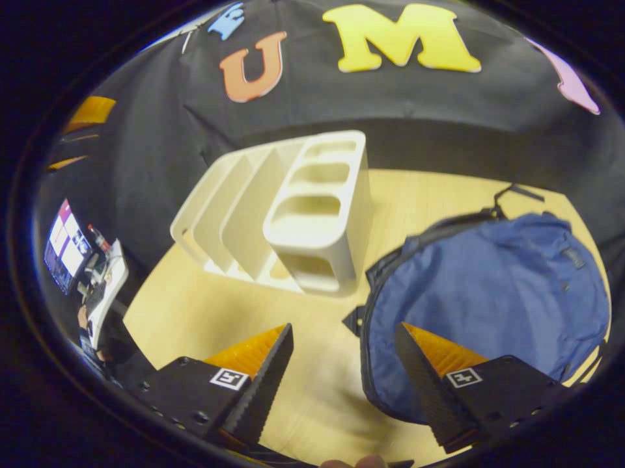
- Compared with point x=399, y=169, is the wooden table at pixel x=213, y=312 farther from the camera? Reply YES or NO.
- NO
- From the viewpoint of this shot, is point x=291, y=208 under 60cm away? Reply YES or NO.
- YES
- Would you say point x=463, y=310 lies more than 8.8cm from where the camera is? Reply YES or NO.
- YES
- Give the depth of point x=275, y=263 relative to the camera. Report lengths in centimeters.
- Estimated at 43.1cm.
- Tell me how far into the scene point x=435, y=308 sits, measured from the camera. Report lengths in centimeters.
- 23.5cm from the camera.
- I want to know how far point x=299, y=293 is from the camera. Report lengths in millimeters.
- 368mm from the camera.
